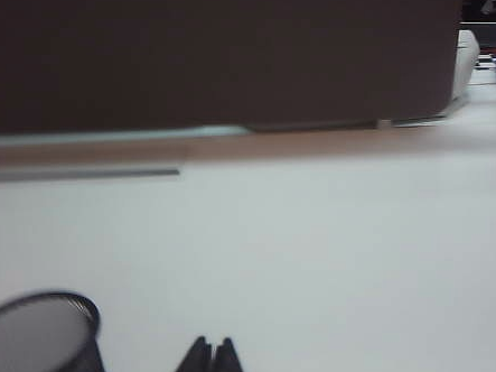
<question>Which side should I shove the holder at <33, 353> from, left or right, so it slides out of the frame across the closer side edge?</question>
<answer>right</answer>
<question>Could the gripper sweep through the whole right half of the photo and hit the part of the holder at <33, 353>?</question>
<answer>no</answer>
